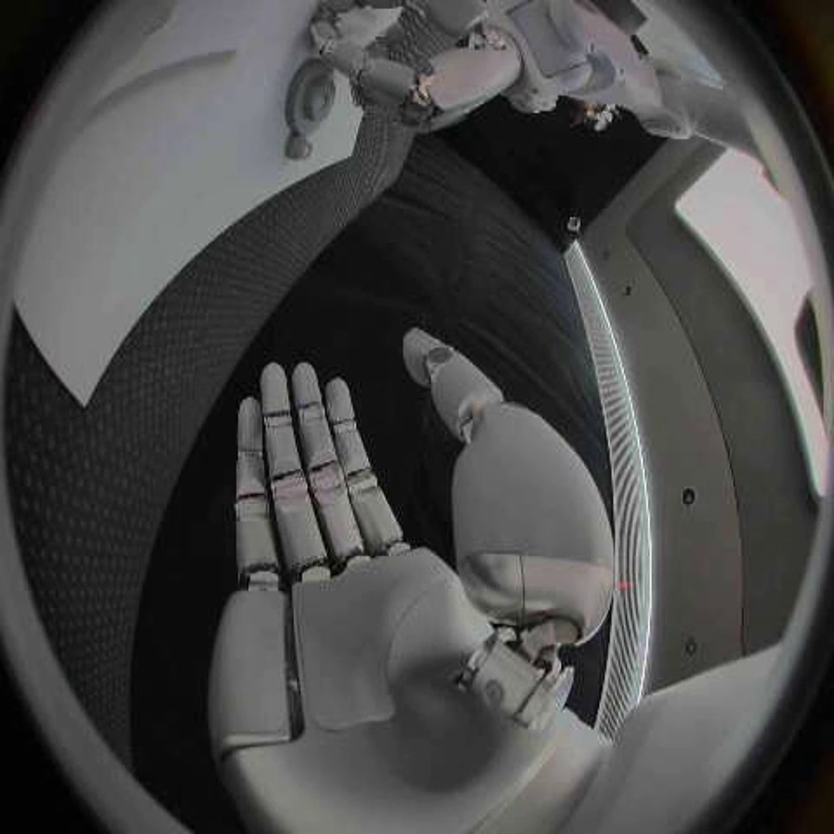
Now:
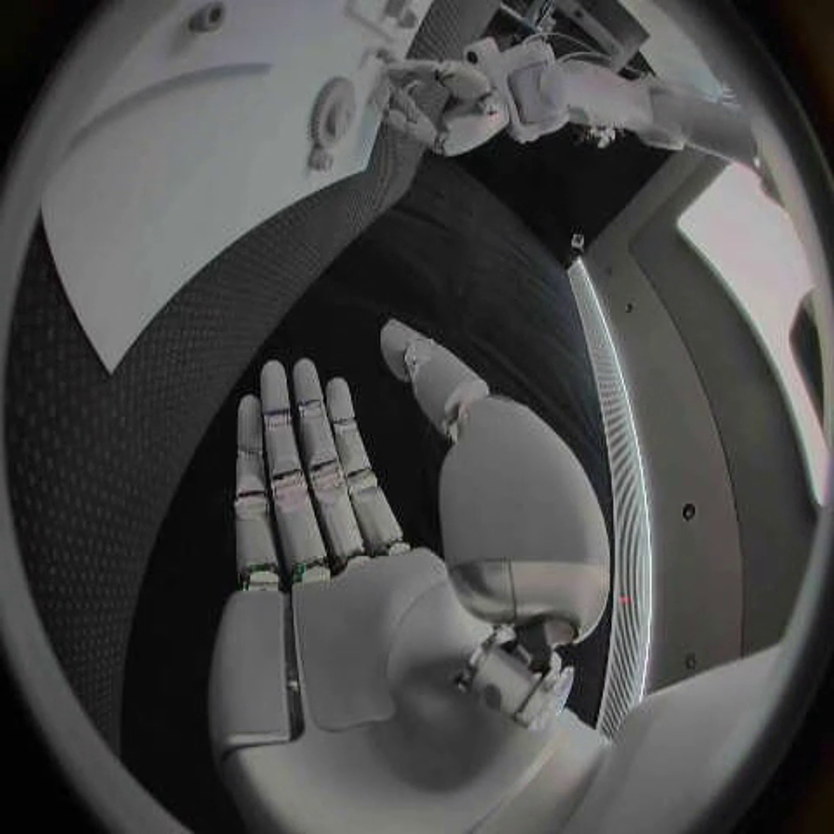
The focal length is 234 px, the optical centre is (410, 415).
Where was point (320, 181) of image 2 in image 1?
[301, 171]
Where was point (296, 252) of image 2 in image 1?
[283, 245]
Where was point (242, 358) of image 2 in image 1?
[232, 355]
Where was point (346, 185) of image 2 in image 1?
[334, 173]
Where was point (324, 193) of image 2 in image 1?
[310, 182]
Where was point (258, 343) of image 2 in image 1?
[248, 339]
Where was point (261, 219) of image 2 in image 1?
[243, 213]
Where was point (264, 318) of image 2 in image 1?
[253, 315]
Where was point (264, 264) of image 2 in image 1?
[249, 260]
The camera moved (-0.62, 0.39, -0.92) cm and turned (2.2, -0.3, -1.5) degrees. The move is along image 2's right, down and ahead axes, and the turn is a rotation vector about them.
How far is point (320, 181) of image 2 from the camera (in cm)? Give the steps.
In image 1: (301, 171)
Lens distortion: too large to triangulate
Depth ~ 21.6 cm
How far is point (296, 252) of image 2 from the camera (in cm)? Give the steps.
In image 1: (283, 245)
Lens distortion: too large to triangulate
Depth ~ 26.4 cm
